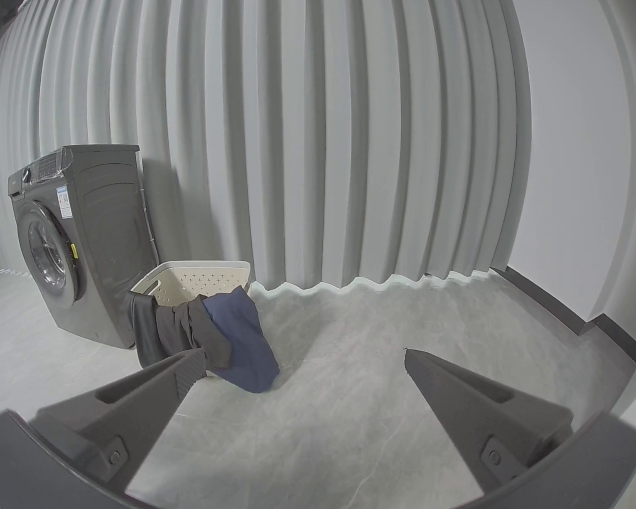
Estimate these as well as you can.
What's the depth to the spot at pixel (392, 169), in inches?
I'd estimate 39.0 in.
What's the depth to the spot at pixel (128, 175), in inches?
I'd estimate 27.1 in.
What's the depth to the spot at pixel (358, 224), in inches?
I'd estimate 44.3 in.
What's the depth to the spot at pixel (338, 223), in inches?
I'd estimate 42.8 in.
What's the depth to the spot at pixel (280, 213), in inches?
I'd estimate 42.1 in.
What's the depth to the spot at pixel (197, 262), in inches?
I'd estimate 29.4 in.
